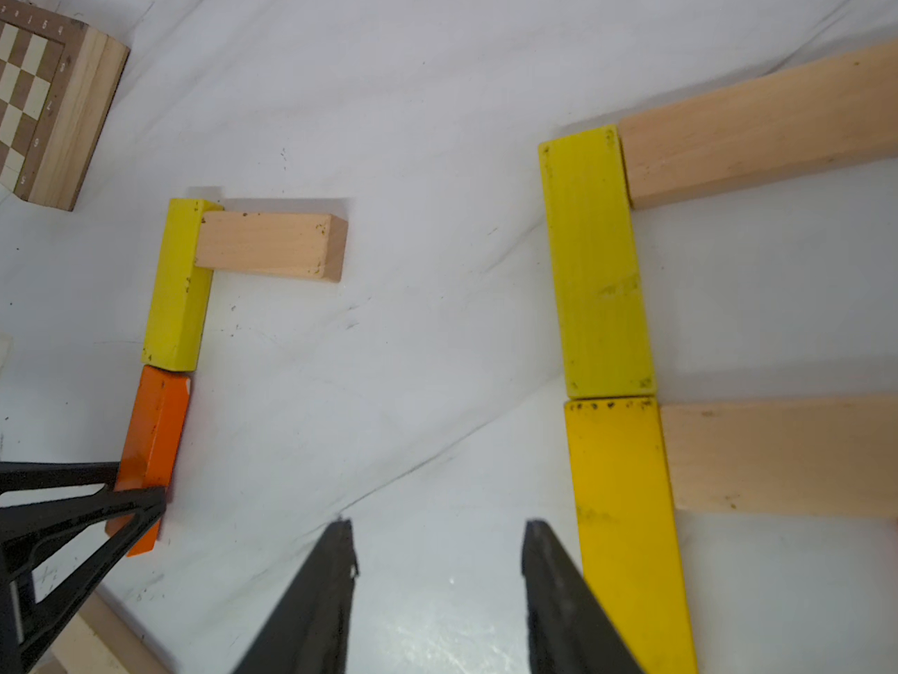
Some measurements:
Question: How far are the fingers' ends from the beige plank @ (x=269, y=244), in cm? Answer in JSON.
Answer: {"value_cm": 17.2}

